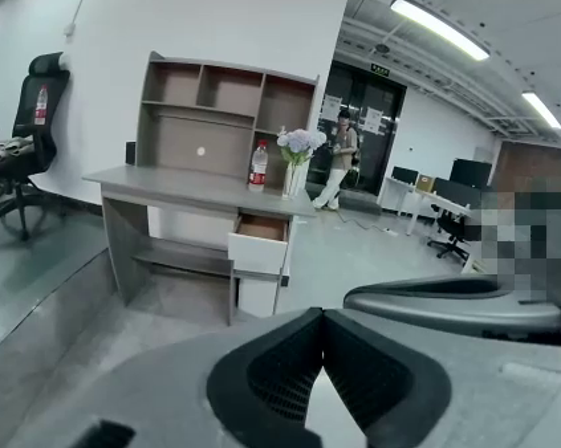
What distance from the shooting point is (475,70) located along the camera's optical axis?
5.283 feet

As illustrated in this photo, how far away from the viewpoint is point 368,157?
3566 millimetres

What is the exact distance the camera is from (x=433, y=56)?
174.4 centimetres

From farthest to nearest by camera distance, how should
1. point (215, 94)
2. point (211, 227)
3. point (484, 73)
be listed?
point (484, 73), point (211, 227), point (215, 94)

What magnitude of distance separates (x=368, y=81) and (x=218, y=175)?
368.4 centimetres

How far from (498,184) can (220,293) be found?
6.224 metres

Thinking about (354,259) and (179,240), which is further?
(354,259)

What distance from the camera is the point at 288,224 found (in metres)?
0.794

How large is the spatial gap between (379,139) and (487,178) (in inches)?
90.75

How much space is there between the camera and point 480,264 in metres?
1.465

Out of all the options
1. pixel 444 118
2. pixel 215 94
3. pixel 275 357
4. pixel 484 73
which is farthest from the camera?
pixel 444 118

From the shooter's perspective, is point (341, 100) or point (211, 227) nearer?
point (211, 227)

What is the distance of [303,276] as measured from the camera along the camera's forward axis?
1.572 metres

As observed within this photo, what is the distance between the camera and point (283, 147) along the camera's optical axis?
709 mm

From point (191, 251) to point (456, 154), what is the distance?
5.284 meters

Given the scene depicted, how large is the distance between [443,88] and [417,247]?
322.4cm

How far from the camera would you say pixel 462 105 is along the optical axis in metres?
2.609

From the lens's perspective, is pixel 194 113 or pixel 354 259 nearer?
pixel 194 113

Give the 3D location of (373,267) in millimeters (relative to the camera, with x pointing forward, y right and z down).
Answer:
(1828, 907, 445)

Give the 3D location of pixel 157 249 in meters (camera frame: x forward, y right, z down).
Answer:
(1.098, -0.705, 0.151)

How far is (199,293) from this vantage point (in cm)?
123.5

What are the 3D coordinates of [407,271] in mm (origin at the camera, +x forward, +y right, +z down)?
(1814, 1317, 525)

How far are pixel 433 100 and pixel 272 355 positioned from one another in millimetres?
4984
